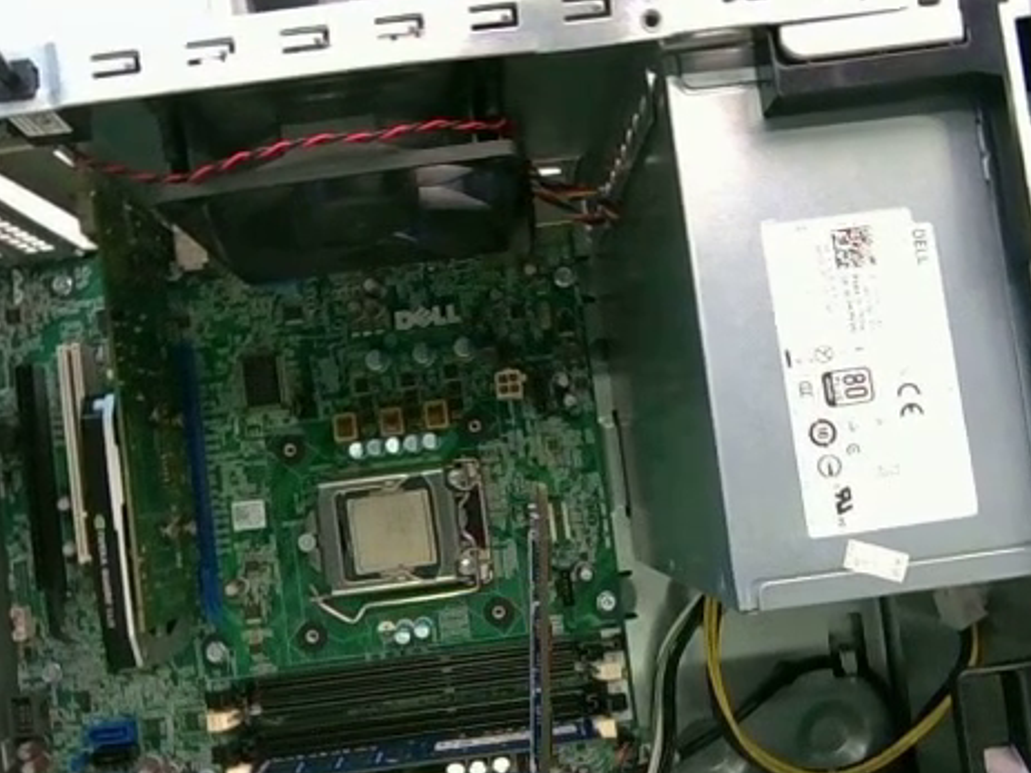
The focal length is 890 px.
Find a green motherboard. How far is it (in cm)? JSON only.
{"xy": [328, 453], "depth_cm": 35.4}
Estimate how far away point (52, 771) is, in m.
0.343
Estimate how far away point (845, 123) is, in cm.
21.9
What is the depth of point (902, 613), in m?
0.340
